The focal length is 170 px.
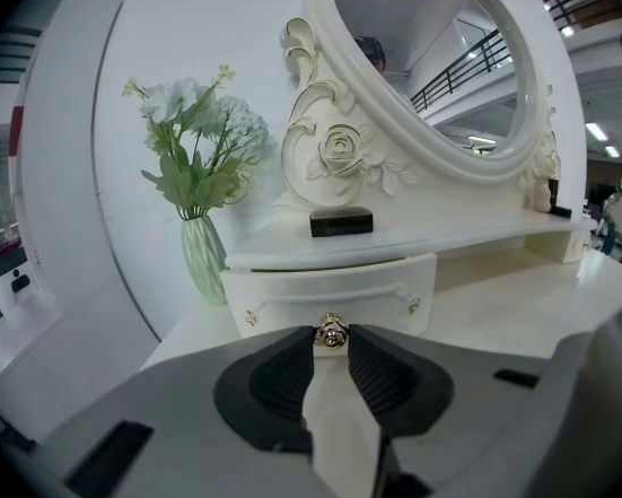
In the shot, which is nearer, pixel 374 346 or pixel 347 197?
pixel 374 346

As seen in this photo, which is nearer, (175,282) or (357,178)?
(357,178)

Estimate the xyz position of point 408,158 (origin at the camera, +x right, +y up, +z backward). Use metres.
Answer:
(0.141, 0.134, -0.207)

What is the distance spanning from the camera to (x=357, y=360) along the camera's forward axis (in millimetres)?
92

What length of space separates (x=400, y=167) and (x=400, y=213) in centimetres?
7.2

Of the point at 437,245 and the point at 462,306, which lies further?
the point at 462,306

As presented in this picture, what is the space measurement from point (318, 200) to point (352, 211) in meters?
0.080

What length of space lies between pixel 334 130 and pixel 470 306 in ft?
0.941

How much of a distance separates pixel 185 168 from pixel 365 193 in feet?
0.761

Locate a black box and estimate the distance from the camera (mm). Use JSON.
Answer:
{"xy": [341, 220], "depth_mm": 159}

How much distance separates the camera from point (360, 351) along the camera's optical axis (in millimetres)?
88

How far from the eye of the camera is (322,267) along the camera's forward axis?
0.436ft

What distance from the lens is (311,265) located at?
13.4 cm

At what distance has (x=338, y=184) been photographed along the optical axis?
232mm

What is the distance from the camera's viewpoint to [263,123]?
0.141 meters

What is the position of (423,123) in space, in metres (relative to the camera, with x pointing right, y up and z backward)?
(0.156, 0.178, -0.174)

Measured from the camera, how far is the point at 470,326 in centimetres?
12.9

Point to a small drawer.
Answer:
(304,289)

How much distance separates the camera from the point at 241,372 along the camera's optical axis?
0.178 ft
